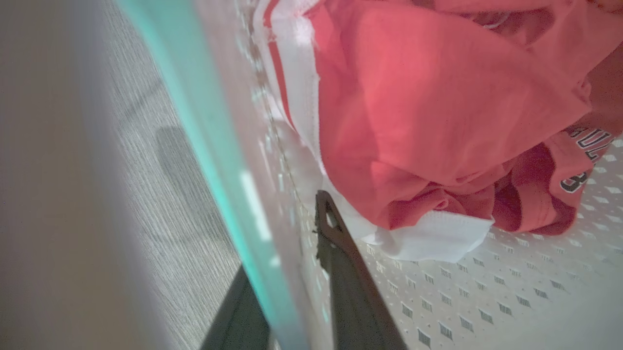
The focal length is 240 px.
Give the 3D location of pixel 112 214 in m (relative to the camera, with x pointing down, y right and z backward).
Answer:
(0.042, -0.183, -0.215)

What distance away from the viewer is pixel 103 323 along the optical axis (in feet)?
0.811

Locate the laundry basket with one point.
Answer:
[467,296]

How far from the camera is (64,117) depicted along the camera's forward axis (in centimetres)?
18.7

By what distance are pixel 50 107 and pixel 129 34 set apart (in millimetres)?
92

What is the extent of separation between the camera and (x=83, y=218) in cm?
21.1

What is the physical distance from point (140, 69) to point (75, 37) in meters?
0.053

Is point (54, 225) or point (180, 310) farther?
point (180, 310)

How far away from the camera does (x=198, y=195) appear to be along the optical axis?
0.221 m

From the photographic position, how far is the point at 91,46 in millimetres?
176

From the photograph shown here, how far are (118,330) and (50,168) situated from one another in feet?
0.622

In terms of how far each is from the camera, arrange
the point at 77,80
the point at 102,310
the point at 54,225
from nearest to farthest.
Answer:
the point at 77,80, the point at 54,225, the point at 102,310

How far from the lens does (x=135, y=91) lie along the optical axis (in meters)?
0.189

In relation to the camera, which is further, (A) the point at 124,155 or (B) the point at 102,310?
(B) the point at 102,310

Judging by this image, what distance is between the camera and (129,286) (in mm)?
237

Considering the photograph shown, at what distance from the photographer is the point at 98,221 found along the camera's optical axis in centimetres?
21.4

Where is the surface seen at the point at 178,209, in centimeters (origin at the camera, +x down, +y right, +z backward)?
(3.9, -12.5, -22.4)

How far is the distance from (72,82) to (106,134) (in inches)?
1.83
